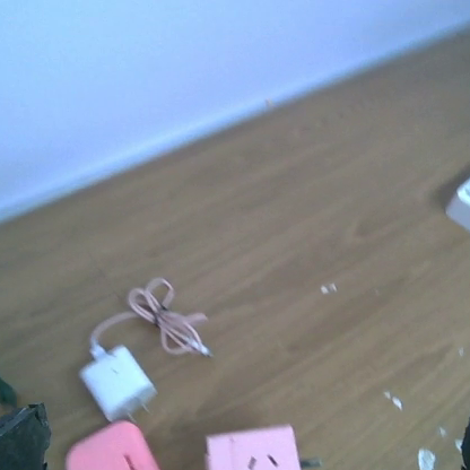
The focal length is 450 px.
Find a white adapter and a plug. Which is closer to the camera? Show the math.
White adapter: pixel (114, 377), depth ≈ 35.2 cm
Plug: pixel (255, 467), depth ≈ 28.9 cm
Compare the depths: 28.9 < 35.2
Answer: plug
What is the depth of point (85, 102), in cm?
45.0
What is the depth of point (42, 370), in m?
0.38
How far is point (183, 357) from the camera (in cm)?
39.3
